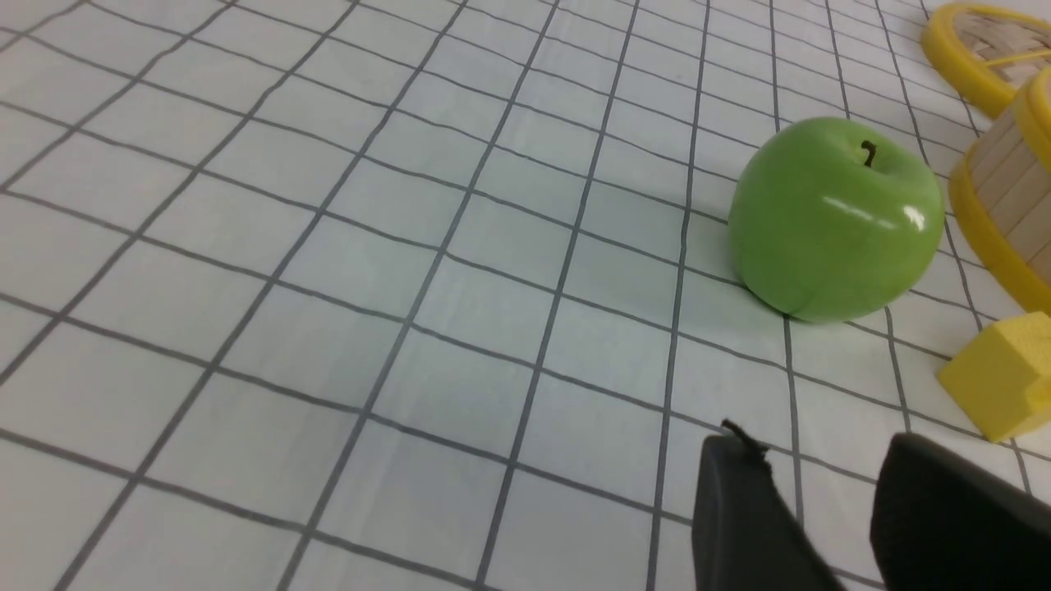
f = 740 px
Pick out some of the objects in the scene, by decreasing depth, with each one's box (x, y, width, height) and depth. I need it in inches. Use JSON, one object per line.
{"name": "yellow round object", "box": [921, 3, 130, 115], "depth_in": 21.5}
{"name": "yellow round object", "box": [948, 68, 103, 246], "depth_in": 15.4}
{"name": "yellow block", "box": [938, 312, 113, 130], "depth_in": 11.5}
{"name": "green apple", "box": [729, 117, 215, 205], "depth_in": 10.9}

